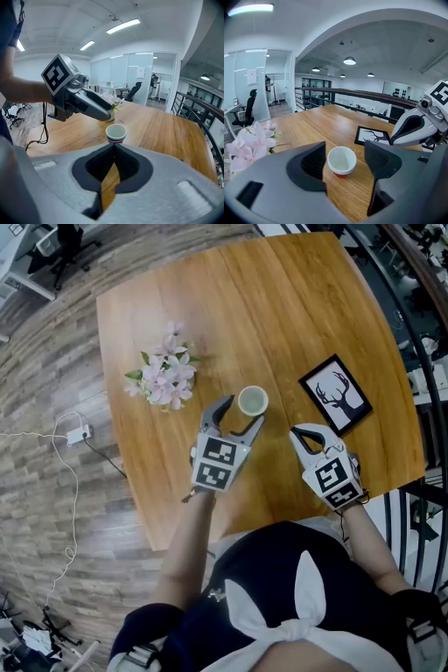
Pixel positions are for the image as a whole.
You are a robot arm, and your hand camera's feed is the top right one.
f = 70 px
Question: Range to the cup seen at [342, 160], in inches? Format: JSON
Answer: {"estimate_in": 6.4}

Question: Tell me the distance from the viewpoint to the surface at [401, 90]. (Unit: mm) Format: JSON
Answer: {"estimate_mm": 3818}

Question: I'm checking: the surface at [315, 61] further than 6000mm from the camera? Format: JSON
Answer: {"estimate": false}

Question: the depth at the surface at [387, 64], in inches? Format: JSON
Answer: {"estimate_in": 127.2}

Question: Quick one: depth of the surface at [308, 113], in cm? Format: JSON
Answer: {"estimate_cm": 63.2}

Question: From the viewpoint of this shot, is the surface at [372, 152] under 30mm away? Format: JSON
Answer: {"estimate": false}

